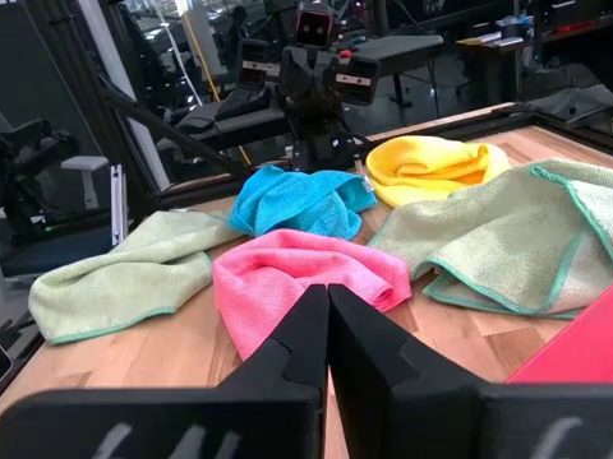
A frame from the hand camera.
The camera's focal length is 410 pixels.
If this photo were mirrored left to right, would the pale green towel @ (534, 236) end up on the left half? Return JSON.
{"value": "yes"}

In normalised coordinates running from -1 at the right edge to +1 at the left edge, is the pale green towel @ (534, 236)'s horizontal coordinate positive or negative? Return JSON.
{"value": "negative"}

